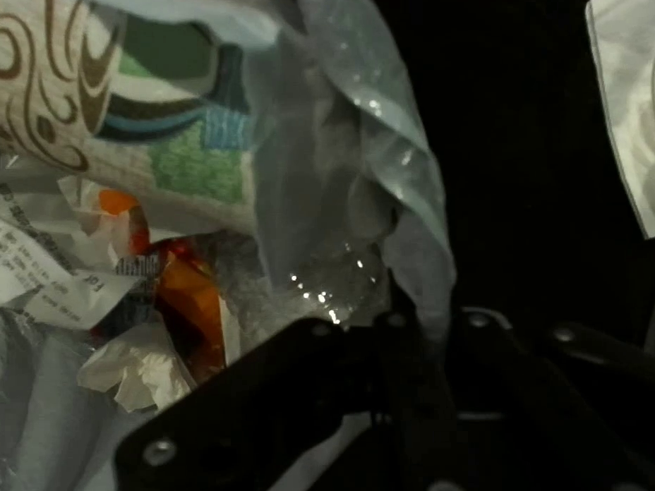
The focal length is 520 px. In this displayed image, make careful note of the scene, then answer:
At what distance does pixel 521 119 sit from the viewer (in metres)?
0.379

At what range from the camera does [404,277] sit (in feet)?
0.457

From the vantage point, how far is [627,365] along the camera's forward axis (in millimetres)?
110

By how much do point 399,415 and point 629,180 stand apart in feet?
1.122

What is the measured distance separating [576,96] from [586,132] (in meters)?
0.027

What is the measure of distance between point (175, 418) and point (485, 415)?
59mm

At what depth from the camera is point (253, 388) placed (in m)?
0.100

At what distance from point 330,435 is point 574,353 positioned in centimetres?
5.8

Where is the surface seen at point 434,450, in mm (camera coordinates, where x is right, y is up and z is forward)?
(16, -30, 77)

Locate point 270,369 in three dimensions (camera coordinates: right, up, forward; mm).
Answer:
(-12, -26, 106)

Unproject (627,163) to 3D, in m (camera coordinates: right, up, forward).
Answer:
(0.204, 0.056, 0.360)

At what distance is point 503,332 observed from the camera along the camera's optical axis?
0.411 ft

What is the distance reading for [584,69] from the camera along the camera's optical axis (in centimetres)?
35.4

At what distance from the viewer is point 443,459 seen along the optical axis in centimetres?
7.5

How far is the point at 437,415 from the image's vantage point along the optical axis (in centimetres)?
8.7

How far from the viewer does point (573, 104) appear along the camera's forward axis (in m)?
0.365
